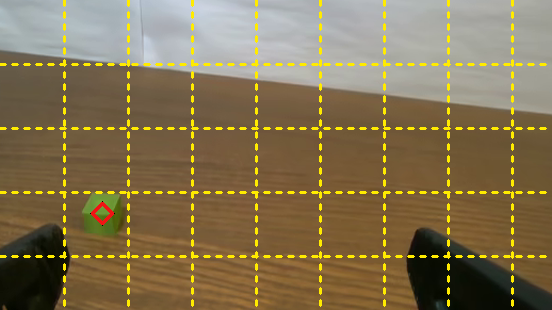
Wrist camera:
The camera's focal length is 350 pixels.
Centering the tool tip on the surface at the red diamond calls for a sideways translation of 120 millimeters to the left.
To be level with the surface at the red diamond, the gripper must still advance 163 millimeters.
